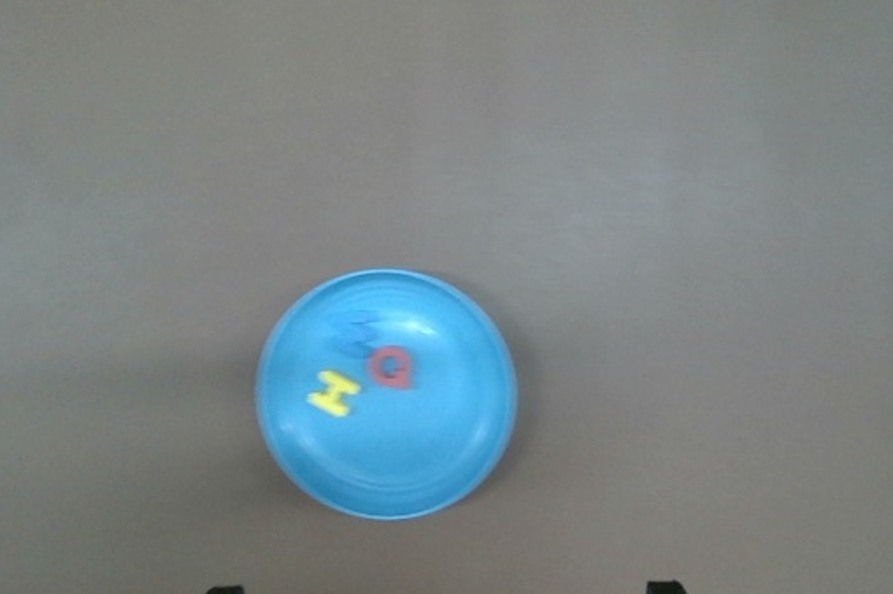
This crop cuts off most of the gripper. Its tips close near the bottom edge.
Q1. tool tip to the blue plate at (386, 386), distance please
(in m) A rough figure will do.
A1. Right now, the blue plate at (386, 386) is 0.38 metres from the gripper tips.

